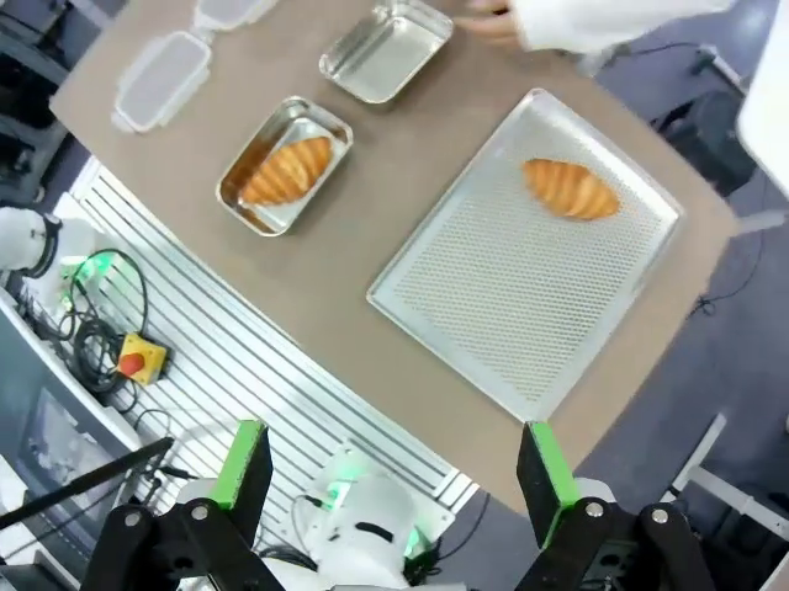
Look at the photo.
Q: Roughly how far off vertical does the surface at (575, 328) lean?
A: 90°.
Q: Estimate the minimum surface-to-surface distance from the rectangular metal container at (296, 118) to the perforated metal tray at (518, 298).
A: 14 centimetres.
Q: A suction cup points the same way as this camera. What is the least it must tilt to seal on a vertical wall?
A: 86°.
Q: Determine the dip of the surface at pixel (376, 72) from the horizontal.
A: 1°.
